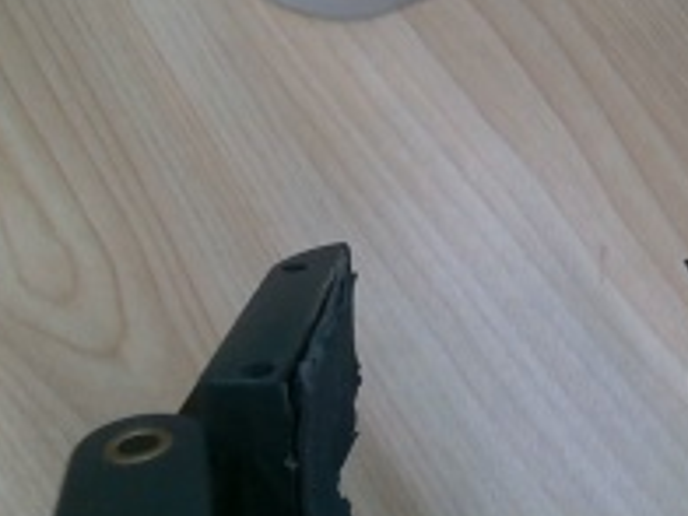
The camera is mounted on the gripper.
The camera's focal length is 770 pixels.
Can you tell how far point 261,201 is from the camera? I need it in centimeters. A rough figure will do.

17 cm

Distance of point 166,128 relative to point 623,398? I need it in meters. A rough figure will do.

0.12 m

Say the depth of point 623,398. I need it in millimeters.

167 mm

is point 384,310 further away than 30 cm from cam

No

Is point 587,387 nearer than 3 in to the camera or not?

No

